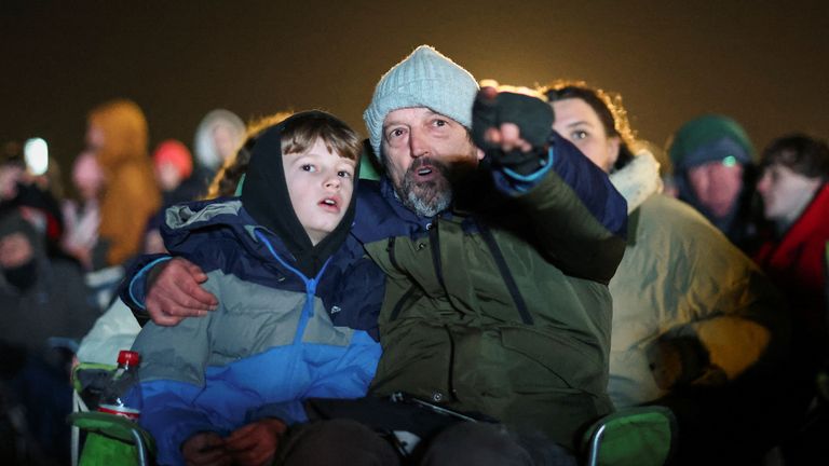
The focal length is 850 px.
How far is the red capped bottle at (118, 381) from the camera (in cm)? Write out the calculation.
Edges: (133, 350), (117, 416)
True span: about 18.3 cm
Apparent span = sqrt((133 - 117)^2 + (416 - 350)^2) = 68 px
Depth = focal length * true span / apparent span = 850 * 18.3 / 68 = 228.8 cm
